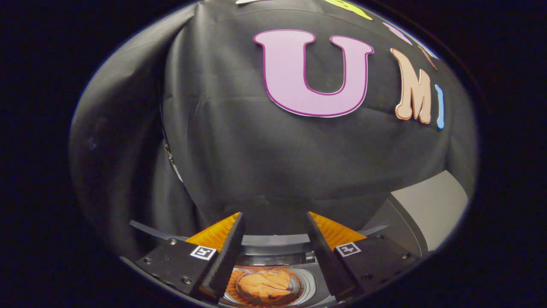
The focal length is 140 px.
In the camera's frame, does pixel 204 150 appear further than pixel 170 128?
Yes

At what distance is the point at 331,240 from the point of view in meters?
0.08

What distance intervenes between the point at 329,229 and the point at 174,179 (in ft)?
1.27

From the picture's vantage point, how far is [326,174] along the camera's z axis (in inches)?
15.28

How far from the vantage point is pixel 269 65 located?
0.24 m

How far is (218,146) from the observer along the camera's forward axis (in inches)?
13.00

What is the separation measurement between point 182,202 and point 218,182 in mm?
140

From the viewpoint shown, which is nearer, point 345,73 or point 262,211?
point 345,73

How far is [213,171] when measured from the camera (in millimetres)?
355

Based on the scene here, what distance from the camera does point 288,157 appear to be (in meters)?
0.36

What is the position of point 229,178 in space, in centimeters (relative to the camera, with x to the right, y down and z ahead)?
(-13.5, 6.3, 37.8)

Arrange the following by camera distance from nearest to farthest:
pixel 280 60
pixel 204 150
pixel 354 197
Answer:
1. pixel 280 60
2. pixel 204 150
3. pixel 354 197

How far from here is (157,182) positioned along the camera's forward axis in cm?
25.5

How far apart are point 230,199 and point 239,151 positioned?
175 mm

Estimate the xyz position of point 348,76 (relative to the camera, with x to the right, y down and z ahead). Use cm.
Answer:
(16.6, -22.1, 23.7)

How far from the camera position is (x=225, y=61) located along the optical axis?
0.741 ft

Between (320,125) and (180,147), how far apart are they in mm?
346

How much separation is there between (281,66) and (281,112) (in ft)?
0.41

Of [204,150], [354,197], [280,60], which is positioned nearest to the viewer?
[280,60]

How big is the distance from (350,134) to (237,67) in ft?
1.09

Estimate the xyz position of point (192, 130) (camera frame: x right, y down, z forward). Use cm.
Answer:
(-19.6, -7.8, 28.0)

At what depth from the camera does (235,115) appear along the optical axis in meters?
0.30

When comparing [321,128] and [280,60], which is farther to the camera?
[321,128]
